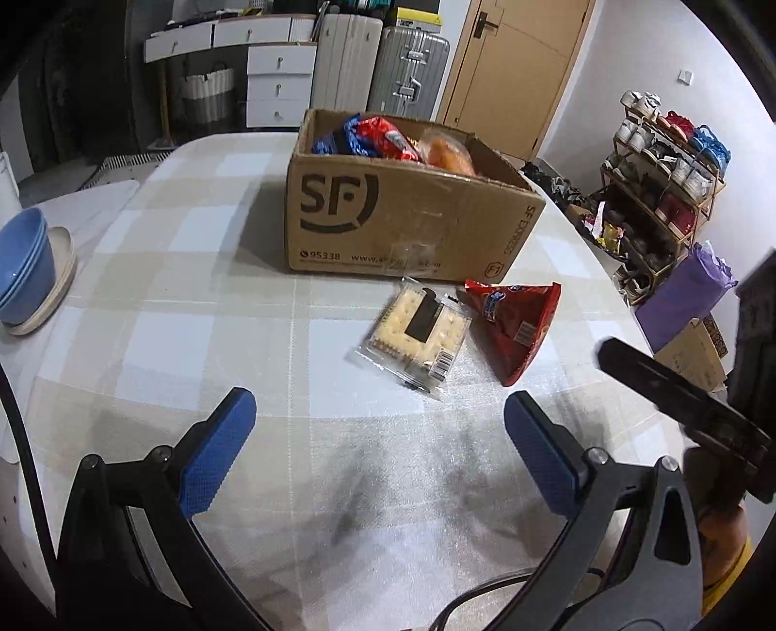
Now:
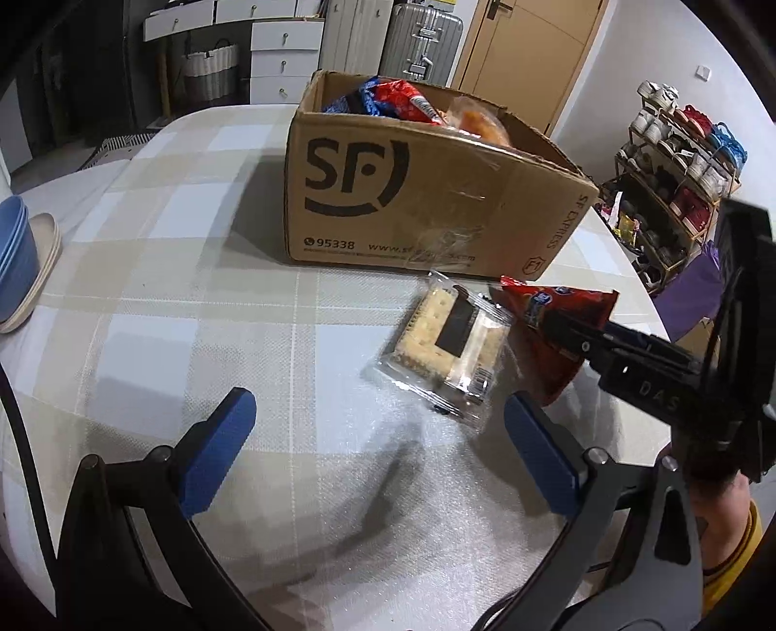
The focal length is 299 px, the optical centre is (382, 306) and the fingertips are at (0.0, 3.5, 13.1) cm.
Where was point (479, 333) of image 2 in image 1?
[442, 324]
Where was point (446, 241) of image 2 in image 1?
[415, 251]
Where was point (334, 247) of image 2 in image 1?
[324, 258]
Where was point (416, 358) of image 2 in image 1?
[389, 343]
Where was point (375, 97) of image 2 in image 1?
[357, 133]
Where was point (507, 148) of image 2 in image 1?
[460, 173]
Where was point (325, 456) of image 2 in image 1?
[317, 419]
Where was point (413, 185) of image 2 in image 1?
[383, 207]
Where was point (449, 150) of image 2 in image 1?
[410, 179]
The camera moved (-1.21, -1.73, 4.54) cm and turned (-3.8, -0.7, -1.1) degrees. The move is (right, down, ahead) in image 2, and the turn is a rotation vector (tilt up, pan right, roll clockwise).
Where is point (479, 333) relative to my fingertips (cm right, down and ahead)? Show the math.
Same point in image 1: (442, 324)
Lens distortion: small
Without the rotation = (442, 324) rotated by (3.8, 0.7, 1.1) degrees = (446, 305)
Shift in x = 446 - 479 = -33 px
Pixels from centre = 446 - 382 = 64 px
Depth = (focal length · move right - pixels from centre · move ahead) / shift = (299 · (-1.21) - 64 · 4.54) / (-33) = (-361.79 - 290.56) / (-33) = -652.35 / (-33) = 19.8 cm
Right of the camera ≈ 6.7 cm
Down from the camera ≈ 1.8 cm
Offset = (right, down, depth) - fingertips = (6.7, 1.8, 19.8) - (0.0, 3.5, 13.1) = (6.7, -1.7, 6.7) cm
Would closing now pinch that exact spot? no
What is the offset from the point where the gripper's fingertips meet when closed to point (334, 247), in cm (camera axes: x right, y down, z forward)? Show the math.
Same point in image 1: (324, 258)
Lens distortion: small
Without the rotation = (324, 258) rotated by (3.8, 0.7, 1.1) degrees = (328, 236)
Shift in y = 236 - 247 = -11 px
Pixels from centre = 236 - 306 = -70 px
Depth = (focal length · move down - pixels from centre · move ahead) / shift = (299 · (-1.73) - (-70) · 4.54) / (-11) = (-517.27 - (-317.8)) / (-11) = -199.47 / (-11) = 18.1 cm
Right of the camera = (x - centre x) · depth / focal length = (334 - 382) · 18.1 / 299 = -2.9 cm
Down from the camera = (y - centre y) · depth / focal length = (247 - 306) · 18.1 / 299 = -3.6 cm
Offset = (right, down, depth) - fingertips = (-2.9, -3.6, 18.1) - (0.0, 3.5, 13.1) = (-2.9, -7.1, 5.0) cm
Would closing now pinch that exact spot? no
